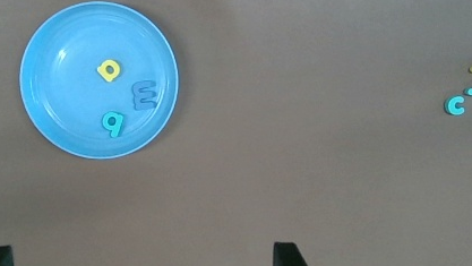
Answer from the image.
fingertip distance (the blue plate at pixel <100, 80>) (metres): 0.418
